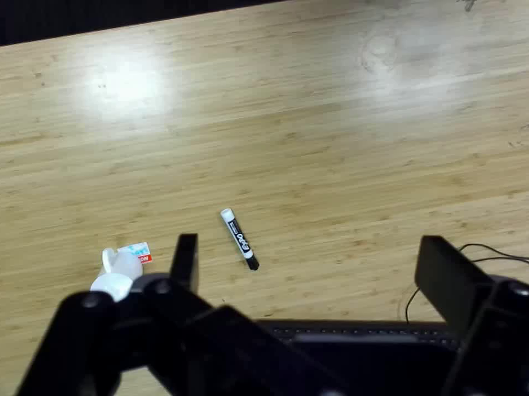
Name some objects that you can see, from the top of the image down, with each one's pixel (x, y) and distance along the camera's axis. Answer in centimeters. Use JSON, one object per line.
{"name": "black dry-erase marker", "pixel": [227, 214], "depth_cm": 64.7}
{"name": "white plastic bottle", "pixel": [119, 269], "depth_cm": 61.6}
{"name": "black keyboard", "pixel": [432, 333], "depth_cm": 75.3}

